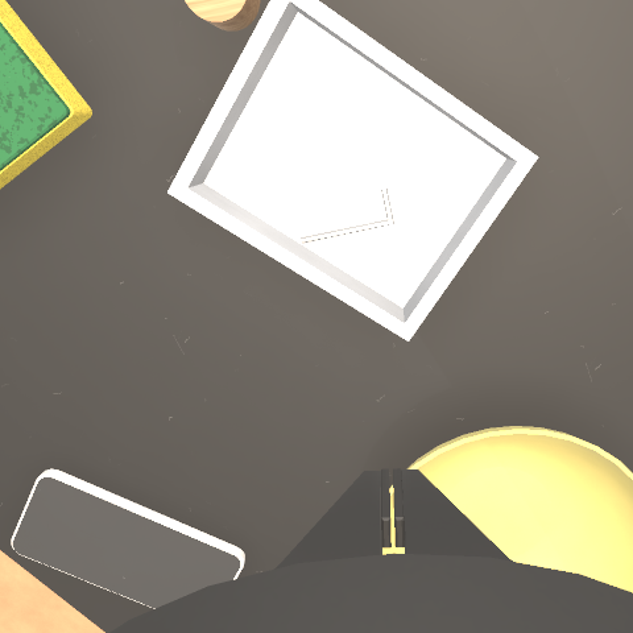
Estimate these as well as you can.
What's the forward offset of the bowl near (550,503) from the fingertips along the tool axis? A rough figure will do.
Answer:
0.24 metres.
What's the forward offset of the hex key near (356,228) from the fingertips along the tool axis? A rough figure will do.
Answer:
0.25 metres.
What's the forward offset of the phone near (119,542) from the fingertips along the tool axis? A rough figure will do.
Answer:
0.24 metres.
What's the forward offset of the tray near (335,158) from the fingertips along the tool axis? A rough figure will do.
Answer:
0.25 metres.
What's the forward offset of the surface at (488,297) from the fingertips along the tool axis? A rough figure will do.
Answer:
0.25 metres.
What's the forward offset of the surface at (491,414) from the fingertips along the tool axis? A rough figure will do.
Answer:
0.25 metres.
